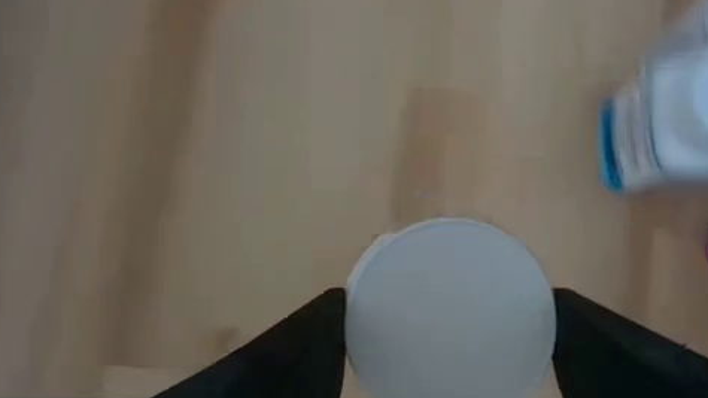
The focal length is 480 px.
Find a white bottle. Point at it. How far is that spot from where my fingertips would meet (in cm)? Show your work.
Where the fingertips would meet: pixel (454, 316), depth ≈ 11.0 cm
White bottle: pixel (699, 115), depth ≈ 18.1 cm
Ahead = object depth - fingertip depth = 18.1 - 11.0 = 7.1 cm
Right of the fingertips ≈ 9.9 cm
Down from the fingertips ≈ -6.3 cm
Distance = sqrt(ahead^2 + right^2 + down^2) = sqrt(7.1^2 + 9.9^2 + (-6.3)^2) = 13.7 cm
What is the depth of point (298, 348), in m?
0.075
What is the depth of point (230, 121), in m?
0.257
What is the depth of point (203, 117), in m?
0.257
